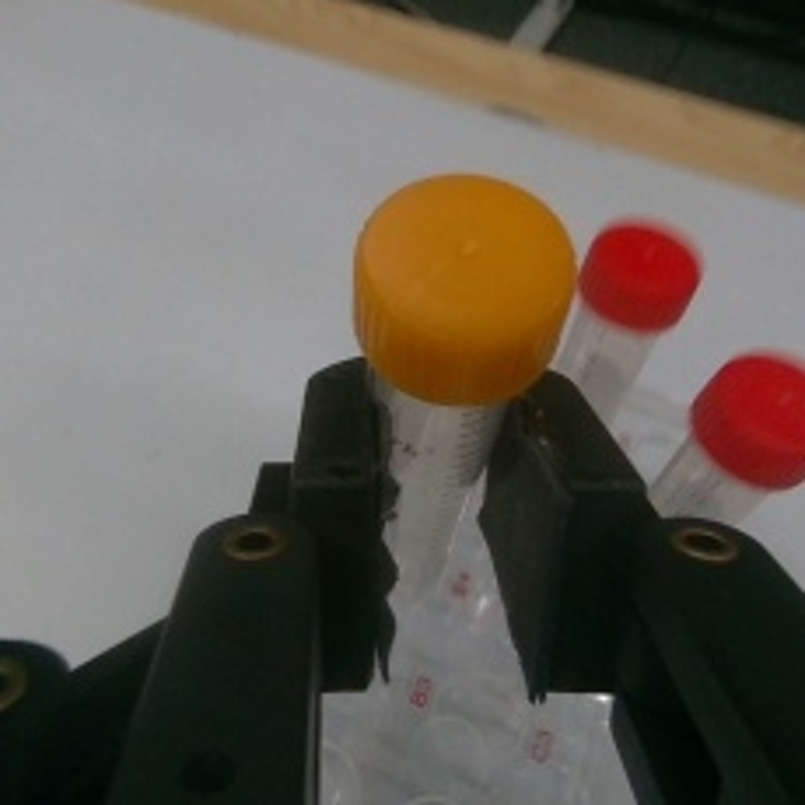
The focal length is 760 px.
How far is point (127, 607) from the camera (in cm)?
22.4
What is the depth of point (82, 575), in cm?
22.9
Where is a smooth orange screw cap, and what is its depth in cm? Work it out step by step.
Pixel: (467, 260)
Opposite edges: (465, 176), (465, 404)
Apparent span = 404 - 176 = 228 px
Real span ≈ 2.0 cm
Distance = focal length * real span / apparent span = 760 * 2.0 / 228 = 6.7 cm
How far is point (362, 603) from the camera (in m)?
0.077
